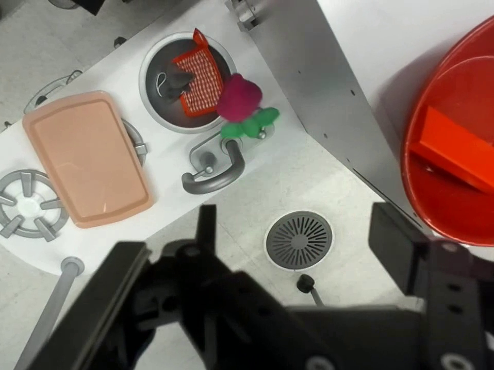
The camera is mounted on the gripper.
Input: If some code reports x(the red checkered mitt) > x(the orange block at <464, 153>) for this photo, which way across the image, right or left, does its x-axis run?
Output: left
Input: Suppose the orange block at <464, 153> gets towed away from the grey mouse-like toy. Which side of the orange block at <464, 153> is at the front, left or right?
Output: right
Input: Would making a life-size cutout of the pink tray at <93, 159> as large as the orange block at <464, 153> really is require scaling it up?
Output: no
Input: Would the gripper need to open less wide for the pink tray at <93, 159> than for the orange block at <464, 153>?
Output: no
